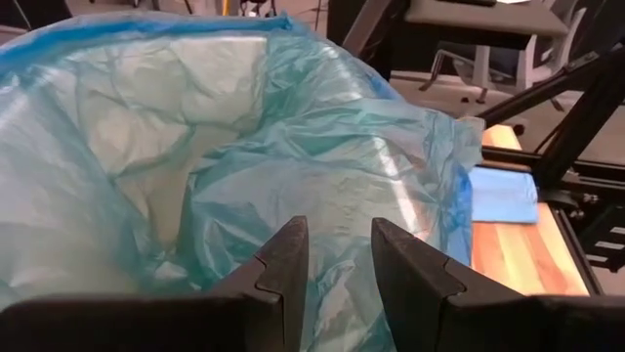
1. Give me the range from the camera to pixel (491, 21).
28.3 in
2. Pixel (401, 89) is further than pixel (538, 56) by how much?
34.5 in
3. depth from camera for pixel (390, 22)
30.0 in
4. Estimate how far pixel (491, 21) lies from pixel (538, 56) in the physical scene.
33.3 in
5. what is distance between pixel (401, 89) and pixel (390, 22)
60.4 in
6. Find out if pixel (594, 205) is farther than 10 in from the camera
Yes
